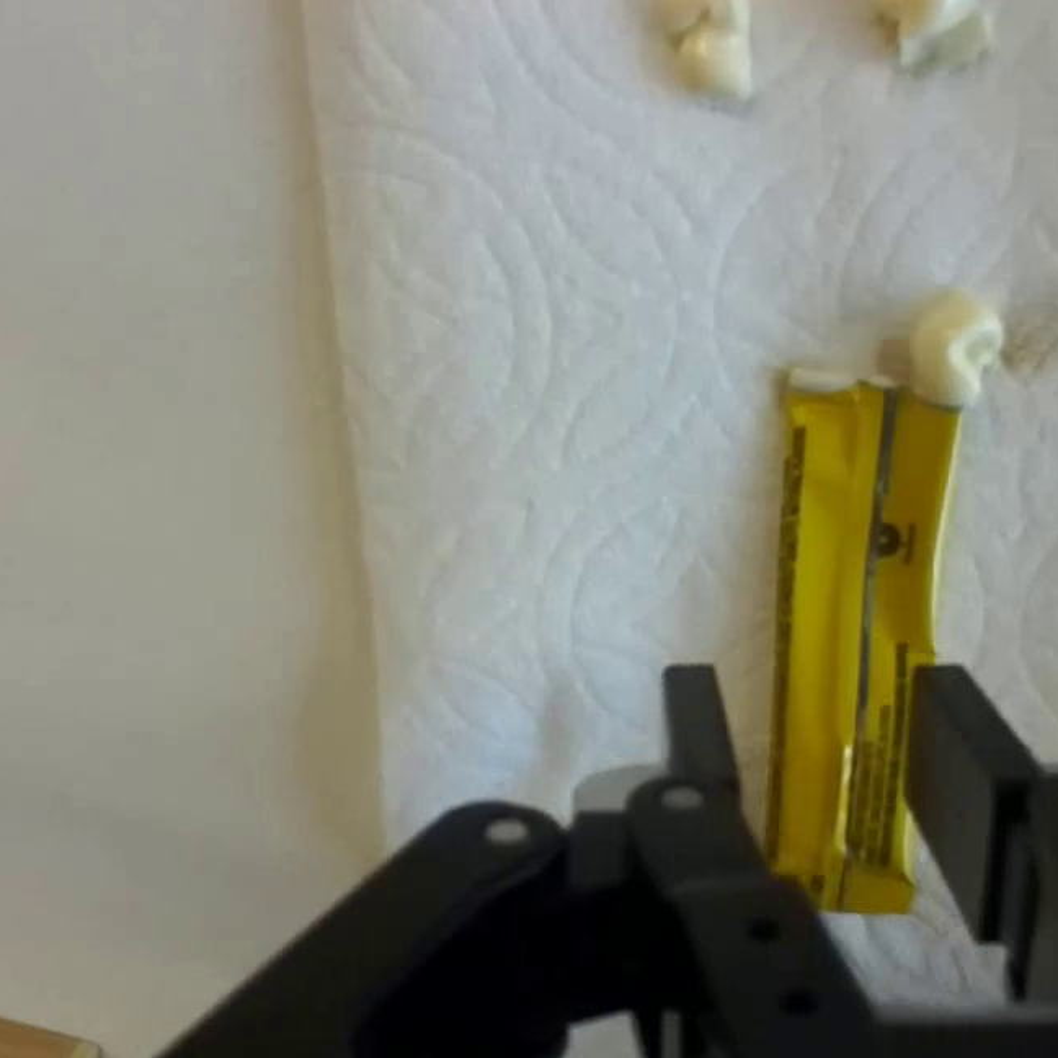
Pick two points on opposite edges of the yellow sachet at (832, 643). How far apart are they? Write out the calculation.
True size ≈ 2.6 cm
Edges: (776, 638), (934, 654)
Size in pixels = sqrt((934 - 776)^2 + (654 - 638)^2) = 159 px
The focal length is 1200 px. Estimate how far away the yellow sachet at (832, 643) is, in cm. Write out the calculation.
Depth = focal length * true size / size in pixels = 1200 * 2.6 / 159 = 19.6 cm
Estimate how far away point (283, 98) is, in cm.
18.4
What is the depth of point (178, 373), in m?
0.201
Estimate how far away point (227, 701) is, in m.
0.223
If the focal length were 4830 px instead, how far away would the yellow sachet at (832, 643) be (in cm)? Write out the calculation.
Depth = focal length * true size / size in pixels = 4830 * 2.6 / 159 = 79.0 cm
